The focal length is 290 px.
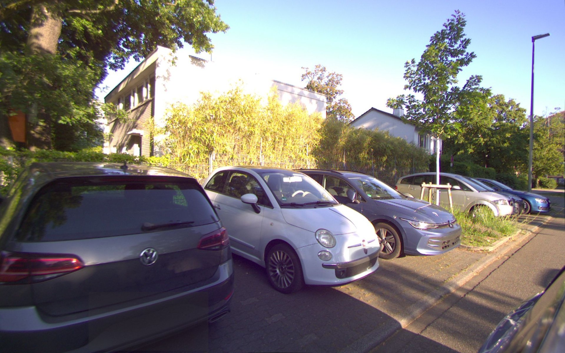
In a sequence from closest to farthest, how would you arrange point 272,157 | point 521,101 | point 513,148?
point 272,157 < point 513,148 < point 521,101

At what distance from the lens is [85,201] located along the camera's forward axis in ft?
6.30

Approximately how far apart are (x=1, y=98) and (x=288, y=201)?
9.49 meters

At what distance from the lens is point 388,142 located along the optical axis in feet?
50.6

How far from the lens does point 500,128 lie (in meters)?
36.1

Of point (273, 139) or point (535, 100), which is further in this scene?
point (535, 100)

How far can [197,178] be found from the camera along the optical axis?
2690mm

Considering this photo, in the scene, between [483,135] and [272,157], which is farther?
[483,135]

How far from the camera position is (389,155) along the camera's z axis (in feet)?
54.3

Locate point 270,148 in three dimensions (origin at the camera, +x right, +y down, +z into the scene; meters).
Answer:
(-0.29, -0.89, 10.87)

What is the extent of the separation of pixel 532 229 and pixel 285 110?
8325mm

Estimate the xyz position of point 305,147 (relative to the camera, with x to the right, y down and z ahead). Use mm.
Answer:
(1149, -1036, 12483)

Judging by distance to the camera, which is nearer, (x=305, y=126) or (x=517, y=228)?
(x=517, y=228)

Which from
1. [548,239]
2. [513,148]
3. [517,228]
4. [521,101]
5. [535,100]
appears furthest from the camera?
[521,101]

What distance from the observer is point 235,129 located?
9640mm

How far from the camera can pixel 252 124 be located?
10.0 m

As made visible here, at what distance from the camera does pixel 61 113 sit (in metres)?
7.57

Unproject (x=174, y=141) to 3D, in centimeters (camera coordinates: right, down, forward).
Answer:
(-320, -95, 898)

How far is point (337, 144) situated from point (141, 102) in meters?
10.0

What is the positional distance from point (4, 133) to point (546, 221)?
1748 cm

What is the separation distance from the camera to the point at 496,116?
38.5 meters

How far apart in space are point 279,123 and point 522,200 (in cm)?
928

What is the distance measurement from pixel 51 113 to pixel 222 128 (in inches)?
173
